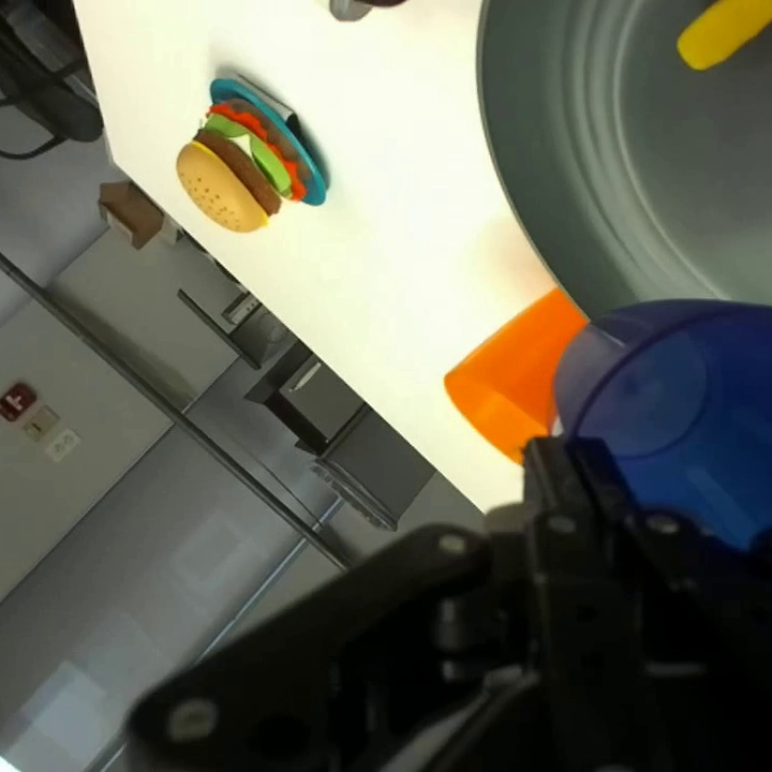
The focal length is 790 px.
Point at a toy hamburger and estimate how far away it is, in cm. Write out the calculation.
Pixel: (245, 164)
Edges: (183, 183), (297, 127)
Span in pixels = sqrt((297 - 183)^2 + (183 - 127)^2) = 127 px
Actual span: about 7.7 cm
Distance from the camera = focal length * actual span / span in pixels = 790 * 7.7 / 127 = 47.9 cm
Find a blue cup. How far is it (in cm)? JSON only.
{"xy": [744, 409], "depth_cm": 20.3}
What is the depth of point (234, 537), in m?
3.161
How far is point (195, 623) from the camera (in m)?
3.111
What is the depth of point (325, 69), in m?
0.395
